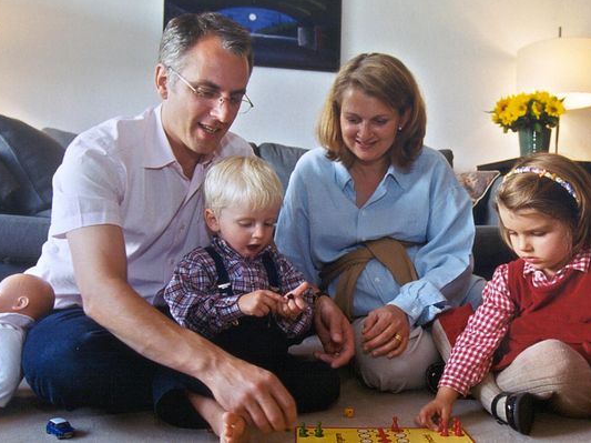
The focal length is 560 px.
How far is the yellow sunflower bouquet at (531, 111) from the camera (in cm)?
278.3
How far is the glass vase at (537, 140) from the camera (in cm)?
284.2
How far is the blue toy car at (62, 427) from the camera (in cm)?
106.7
